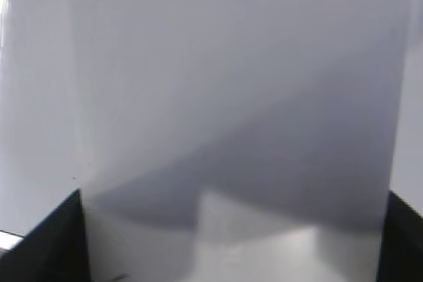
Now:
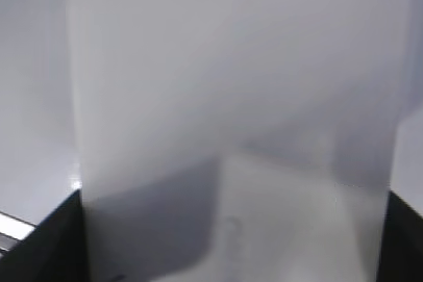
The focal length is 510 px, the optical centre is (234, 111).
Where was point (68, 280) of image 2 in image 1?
on the gripper
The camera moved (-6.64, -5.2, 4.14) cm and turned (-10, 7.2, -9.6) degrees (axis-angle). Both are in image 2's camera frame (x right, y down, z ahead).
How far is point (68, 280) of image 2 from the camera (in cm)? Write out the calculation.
Same point in image 1: it moves with the camera, so can't triangulate
Depth by eye ≈ 9.3 cm
